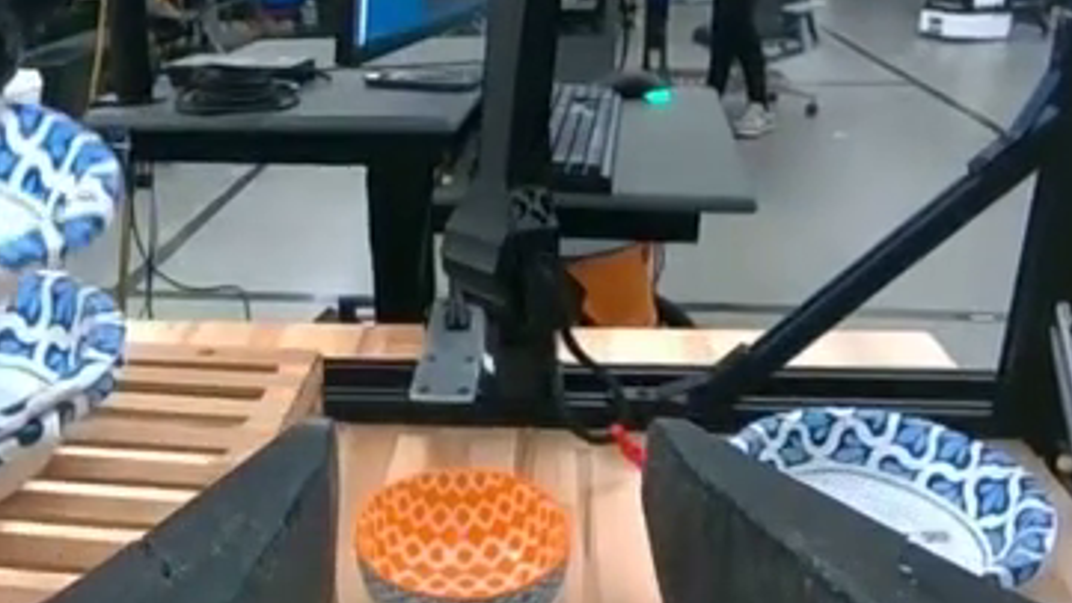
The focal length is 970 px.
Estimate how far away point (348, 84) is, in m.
1.295
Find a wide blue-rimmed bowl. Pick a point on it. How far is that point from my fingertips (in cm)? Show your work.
Where the fingertips would meet: pixel (495, 459), depth ≈ 11.0 cm
Wide blue-rimmed bowl: pixel (895, 464), depth ≈ 64.5 cm
Forward = object depth - fingertip depth = 64.5 - 11.0 = 53.5 cm
Right of the fingertips ≈ 32.0 cm
Down from the fingertips ≈ 9.8 cm
Distance = sqrt(forward^2 + right^2 + down^2) = sqrt(53.5^2 + 32.0^2 + 9.8^2) = 63.1 cm
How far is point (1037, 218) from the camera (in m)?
0.649
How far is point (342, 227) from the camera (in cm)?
350.3
